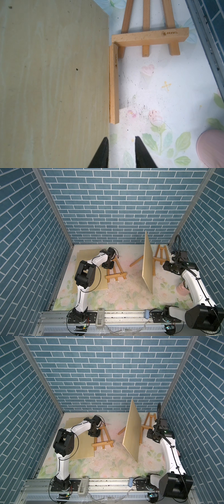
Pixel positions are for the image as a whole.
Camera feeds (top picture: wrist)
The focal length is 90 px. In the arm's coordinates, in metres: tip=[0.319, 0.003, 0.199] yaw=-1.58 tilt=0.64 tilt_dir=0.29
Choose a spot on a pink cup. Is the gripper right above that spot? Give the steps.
Pink cup: pixel (223, 148)
Where the gripper would land: (132, 114)
Error right in the picture ~ 0.179 m
Error up in the picture ~ -0.046 m
Picture right, in the arm's axes = (cos(yaw), sin(yaw)) = (cos(-1.58), sin(-1.58)) = (-0.009, -1.000)
Picture up, in the arm's axes = (-sin(yaw), cos(yaw)) = (1.000, -0.009)
Move = error right * picture right + error up * picture up = 0.179 * (-0.009, -1.000) + (-0.046) * (1.000, -0.009) = (-0.048, -0.179) m
Target = tip + move = (0.319, 0.003) + (-0.048, -0.179) = (0.271, -0.176) m
Distance to move = sqrt((-0.048)**2 + (-0.179)**2) = 0.185 m
Lined up (within 0.02 m)? 0.185 >= 0.02, so no
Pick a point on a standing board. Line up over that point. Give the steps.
Standing board: pixel (42, 72)
Where the gripper would land: (132, 114)
Error right in the picture ~ -0.116 m
Error up in the picture ~ 0.072 m
Picture right, in the arm's axes = (cos(yaw), sin(yaw)) = (cos(-1.58), sin(-1.58)) = (-0.009, -1.000)
Picture up, in the arm's axes = (-sin(yaw), cos(yaw)) = (1.000, -0.009)
Move = error right * picture right + error up * picture up = -0.116 * (-0.009, -1.000) + 0.072 * (1.000, -0.009) = (0.073, 0.115) m
Target = tip + move = (0.319, 0.003) + (0.073, 0.115) = (0.392, 0.118) m
Distance to move = sqrt(0.073**2 + 0.115**2) = 0.136 m
Lined up to begin with (within 0.02 m)? 0.136 >= 0.02, so no
